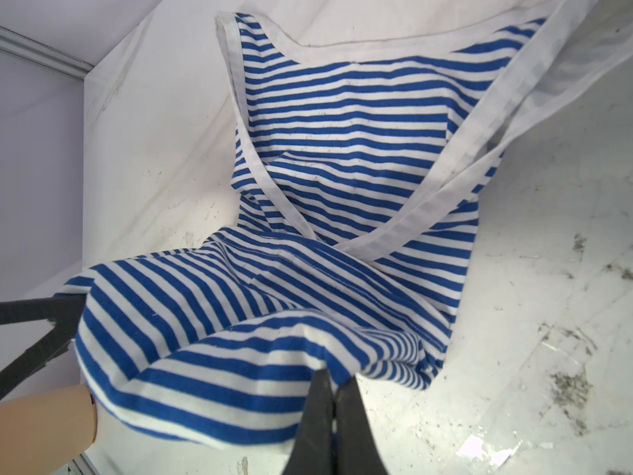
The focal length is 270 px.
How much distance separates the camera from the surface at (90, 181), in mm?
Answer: ~554 millimeters
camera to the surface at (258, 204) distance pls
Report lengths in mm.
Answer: ~239 millimeters
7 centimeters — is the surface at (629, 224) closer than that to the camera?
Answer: No
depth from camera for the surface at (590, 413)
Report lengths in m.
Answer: ~0.123 meters
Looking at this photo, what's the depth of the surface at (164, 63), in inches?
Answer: ~14.8 inches
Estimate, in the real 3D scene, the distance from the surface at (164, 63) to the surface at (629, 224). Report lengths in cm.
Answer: ~48.9 centimeters
